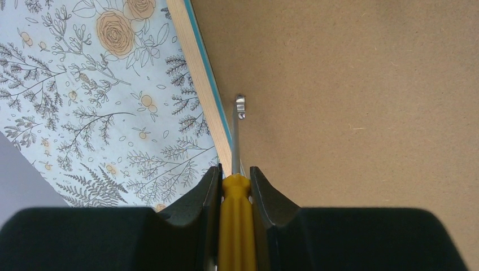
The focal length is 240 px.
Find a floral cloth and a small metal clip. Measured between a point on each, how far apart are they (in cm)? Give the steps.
Floral cloth: at (104, 121), depth ≈ 27.0 cm
Small metal clip: at (240, 97), depth ≈ 20.8 cm
Difference in the image plane ≈ 15.3 cm
Depth difference = 27.0 − 20.8 = 6.2 cm
Distance = √(difference in the image plane² + depth difference²) = √(15.3² + 6.2²) = 16.5 cm
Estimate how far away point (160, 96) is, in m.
0.24
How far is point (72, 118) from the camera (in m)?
0.28
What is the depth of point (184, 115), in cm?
24.1
